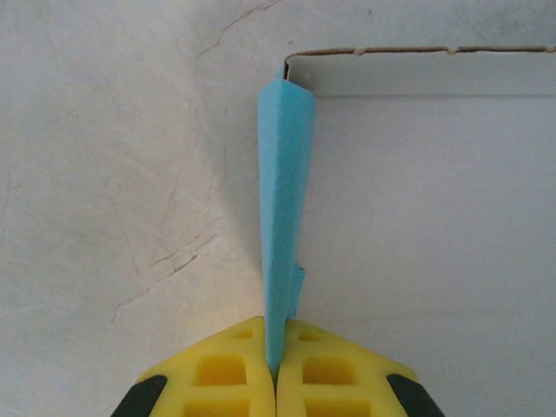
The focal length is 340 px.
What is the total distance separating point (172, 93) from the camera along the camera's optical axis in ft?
0.278

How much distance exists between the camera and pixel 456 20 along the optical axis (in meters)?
0.086

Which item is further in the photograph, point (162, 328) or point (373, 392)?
point (162, 328)

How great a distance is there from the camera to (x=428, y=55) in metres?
0.088

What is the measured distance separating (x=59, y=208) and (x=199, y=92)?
4.7 centimetres

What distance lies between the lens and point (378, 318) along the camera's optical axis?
0.102 meters

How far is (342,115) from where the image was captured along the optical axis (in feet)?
0.292

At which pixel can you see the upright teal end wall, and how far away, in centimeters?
(282,200), 5.7 centimeters

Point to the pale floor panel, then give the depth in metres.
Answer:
(417, 218), 0.097 metres

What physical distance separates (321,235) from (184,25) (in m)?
0.064

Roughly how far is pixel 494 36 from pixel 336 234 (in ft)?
0.218

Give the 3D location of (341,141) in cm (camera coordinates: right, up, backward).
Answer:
(1.8, 1.8, -9.0)

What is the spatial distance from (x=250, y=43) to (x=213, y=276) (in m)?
0.062

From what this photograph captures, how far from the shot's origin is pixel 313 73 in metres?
0.086

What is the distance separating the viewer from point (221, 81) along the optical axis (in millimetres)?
85

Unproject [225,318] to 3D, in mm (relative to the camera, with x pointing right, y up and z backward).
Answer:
(-14, -31, -98)

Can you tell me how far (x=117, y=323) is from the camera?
0.096 metres

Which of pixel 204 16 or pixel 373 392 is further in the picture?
pixel 204 16
